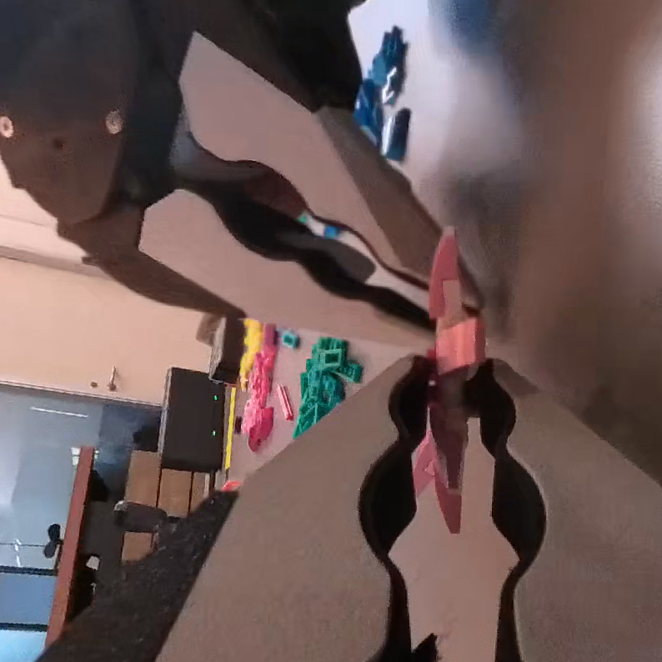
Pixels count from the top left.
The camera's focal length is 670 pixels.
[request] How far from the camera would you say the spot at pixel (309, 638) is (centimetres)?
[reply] ~7.1 centimetres
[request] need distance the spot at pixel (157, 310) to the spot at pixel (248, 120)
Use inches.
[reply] ~194.1 inches
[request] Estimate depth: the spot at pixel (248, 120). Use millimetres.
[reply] ~196 millimetres
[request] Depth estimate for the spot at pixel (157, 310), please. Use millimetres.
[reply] ~5001 millimetres
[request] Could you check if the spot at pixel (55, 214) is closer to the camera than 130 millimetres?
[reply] no
